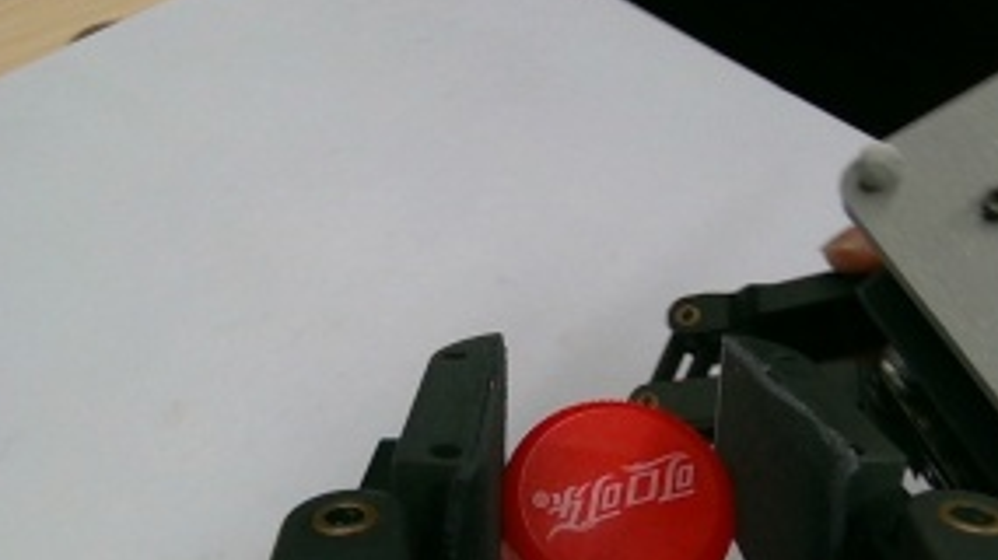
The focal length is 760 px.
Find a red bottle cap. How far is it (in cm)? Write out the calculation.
Location: (618, 509)
Edges: (506, 532), (730, 532)
Span in the image = 730 - 506 = 224 px
Physical span ≈ 2.8 cm
Distance from the camera = focal length · physical span / span in the image = 760 · 2.8 / 224 = 9.5 cm
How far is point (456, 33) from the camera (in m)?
0.448
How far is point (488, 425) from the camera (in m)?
0.091
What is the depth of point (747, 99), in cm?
46.2
